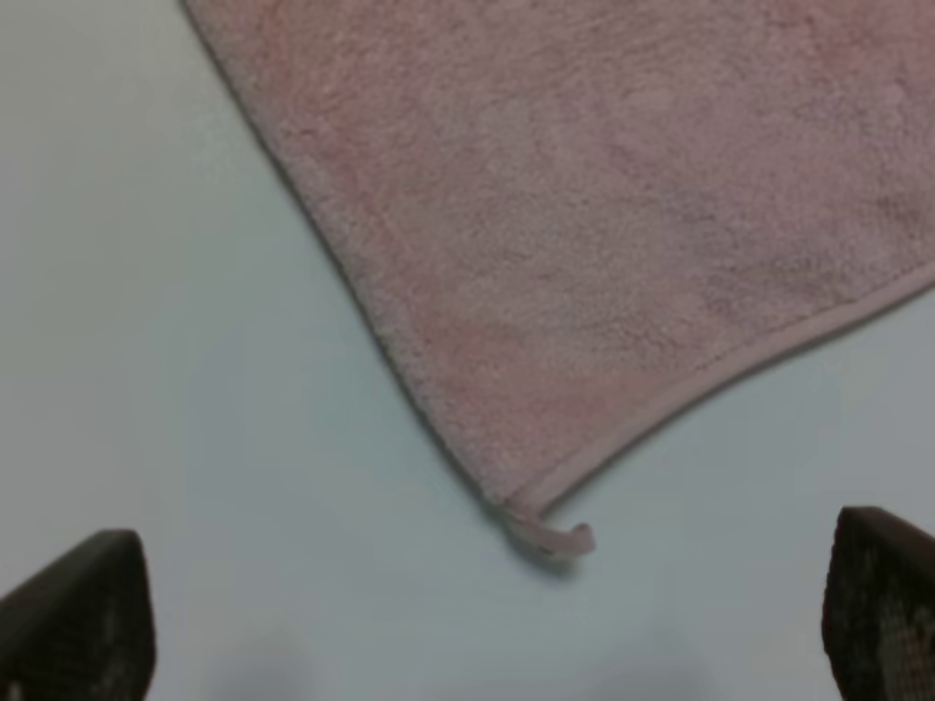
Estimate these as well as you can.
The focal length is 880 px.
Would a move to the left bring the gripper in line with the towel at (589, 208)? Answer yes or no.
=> no
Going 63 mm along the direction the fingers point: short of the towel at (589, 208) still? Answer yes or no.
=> yes
